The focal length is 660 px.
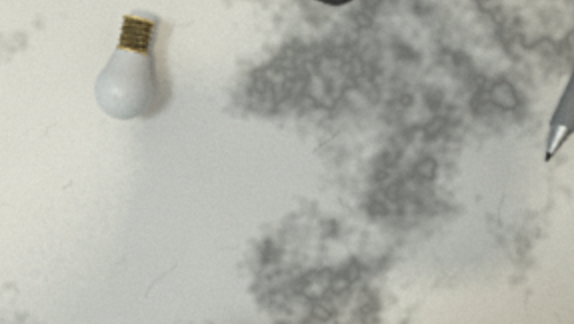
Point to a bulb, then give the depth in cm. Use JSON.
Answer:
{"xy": [127, 73], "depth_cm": 21.9}

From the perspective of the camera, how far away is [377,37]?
246mm

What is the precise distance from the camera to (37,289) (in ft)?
0.779

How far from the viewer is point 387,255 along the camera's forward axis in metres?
0.251

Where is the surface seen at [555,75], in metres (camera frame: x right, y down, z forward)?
(0.093, -0.030, 0.254)

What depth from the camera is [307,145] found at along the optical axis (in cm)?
24.6

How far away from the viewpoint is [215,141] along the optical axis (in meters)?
0.242

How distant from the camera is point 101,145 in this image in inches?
9.34

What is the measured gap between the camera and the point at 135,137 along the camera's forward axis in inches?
9.39

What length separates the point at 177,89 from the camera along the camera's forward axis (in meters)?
0.239
